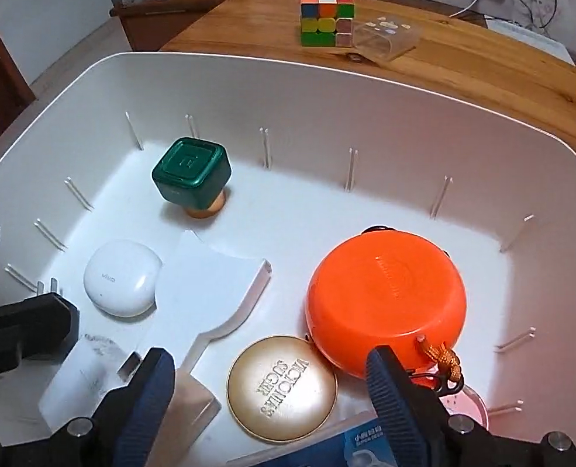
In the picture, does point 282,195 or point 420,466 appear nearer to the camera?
point 420,466

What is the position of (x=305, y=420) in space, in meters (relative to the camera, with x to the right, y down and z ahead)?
(0.009, 0.084, 0.147)

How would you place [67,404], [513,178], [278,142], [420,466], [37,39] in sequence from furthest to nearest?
[37,39] → [278,142] → [513,178] → [67,404] → [420,466]

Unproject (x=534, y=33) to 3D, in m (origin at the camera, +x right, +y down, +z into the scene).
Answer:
(0.854, -0.707, 0.887)

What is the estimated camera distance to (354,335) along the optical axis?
13.6 cm

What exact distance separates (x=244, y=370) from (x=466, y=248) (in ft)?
0.484

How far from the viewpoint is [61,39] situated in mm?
1726

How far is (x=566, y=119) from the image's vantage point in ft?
0.908

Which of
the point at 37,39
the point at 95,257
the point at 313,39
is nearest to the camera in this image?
the point at 95,257

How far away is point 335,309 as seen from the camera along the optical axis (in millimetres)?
145

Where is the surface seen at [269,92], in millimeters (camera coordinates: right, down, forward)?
(-10, -82, 197)

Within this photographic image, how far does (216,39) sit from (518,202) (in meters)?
0.358

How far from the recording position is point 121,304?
180 mm

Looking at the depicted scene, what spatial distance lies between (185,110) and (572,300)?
0.815 ft

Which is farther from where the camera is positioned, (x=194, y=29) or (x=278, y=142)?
(x=194, y=29)

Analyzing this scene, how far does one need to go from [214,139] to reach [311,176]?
0.074 metres

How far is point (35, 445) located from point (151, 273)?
0.134 metres

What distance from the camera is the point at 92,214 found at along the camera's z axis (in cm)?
23.7

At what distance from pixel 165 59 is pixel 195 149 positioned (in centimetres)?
6.7

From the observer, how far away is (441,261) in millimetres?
148

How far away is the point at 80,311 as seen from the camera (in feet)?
0.642

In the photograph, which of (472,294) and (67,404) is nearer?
(67,404)

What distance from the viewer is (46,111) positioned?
182 millimetres
